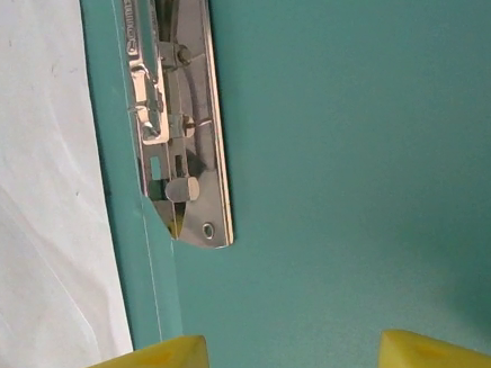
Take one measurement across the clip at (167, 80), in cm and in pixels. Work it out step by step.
Real span ≈ 2.9 cm
Opposite edges: (131, 86), (216, 74)
Apparent span = √((216 - 131)² + (86 - 74)²) = 86 px
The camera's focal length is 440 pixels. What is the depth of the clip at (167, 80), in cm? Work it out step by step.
Distance = focal length × real span / apparent span = 440 × 2.9 / 86 = 14.8 cm
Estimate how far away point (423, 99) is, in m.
0.103
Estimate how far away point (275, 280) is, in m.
0.138
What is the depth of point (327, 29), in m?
0.115
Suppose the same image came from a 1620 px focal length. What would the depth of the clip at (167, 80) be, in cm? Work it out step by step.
Distance = focal length × real span / apparent span = 1620 × 2.9 / 86 = 54.6 cm
